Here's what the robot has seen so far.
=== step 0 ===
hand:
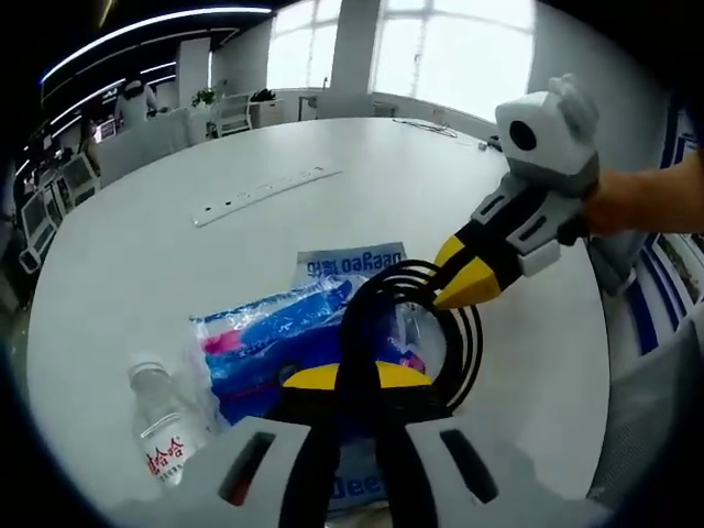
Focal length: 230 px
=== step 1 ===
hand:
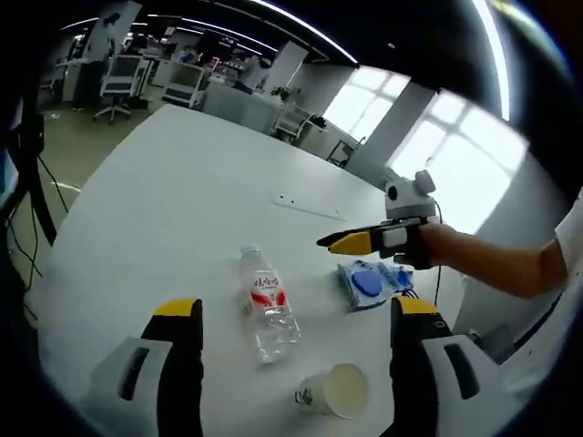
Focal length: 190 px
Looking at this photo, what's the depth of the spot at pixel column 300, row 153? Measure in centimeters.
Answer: 100.7
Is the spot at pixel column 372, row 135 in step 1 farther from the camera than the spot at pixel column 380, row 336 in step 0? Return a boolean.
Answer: true
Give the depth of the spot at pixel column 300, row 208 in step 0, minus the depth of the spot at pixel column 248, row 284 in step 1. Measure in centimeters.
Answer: 8.2
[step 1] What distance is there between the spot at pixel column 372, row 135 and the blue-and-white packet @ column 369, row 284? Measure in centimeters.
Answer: 322.9
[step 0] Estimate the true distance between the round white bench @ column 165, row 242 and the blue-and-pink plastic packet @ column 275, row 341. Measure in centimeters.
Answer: 23.9
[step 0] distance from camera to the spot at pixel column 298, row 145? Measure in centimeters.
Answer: 55.8
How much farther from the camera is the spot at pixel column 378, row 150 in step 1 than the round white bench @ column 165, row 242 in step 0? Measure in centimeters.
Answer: 261.8
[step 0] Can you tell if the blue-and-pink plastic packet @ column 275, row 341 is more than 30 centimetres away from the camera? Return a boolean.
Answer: false
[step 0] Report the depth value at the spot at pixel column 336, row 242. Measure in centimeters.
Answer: 26.0
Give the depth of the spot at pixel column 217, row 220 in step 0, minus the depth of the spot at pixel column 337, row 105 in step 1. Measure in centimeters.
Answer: -365.4
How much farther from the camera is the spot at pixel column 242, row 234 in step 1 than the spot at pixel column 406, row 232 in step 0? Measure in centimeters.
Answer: 5.0
